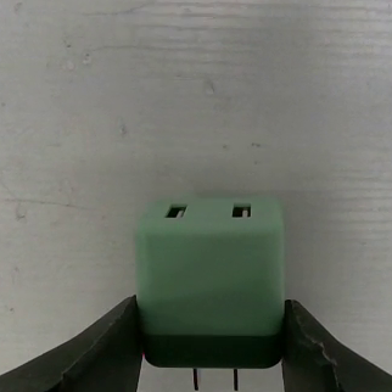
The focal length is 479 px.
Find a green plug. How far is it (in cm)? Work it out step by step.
Location: (208, 263)
Endpoints: (209, 197), (209, 366)
Size in the image = 366 - 197 = 169 px
Real size ~ 4.8 cm
Depth = focal length * real size / size in the image = 479 * 4.8 / 169 = 13.6 cm
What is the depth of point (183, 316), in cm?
13.1
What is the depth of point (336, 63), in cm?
13.5
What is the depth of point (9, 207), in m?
0.16
